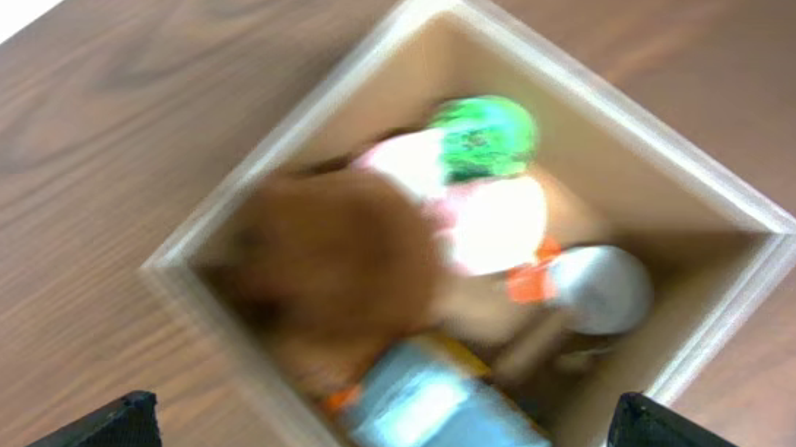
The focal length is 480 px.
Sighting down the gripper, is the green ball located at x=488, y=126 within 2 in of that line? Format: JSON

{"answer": false}

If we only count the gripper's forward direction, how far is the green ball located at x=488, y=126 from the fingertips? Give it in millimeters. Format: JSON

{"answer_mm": 190}

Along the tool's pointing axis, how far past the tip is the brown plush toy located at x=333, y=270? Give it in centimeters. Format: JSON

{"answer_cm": 11.6}

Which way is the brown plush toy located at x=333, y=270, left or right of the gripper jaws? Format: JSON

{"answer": "left"}

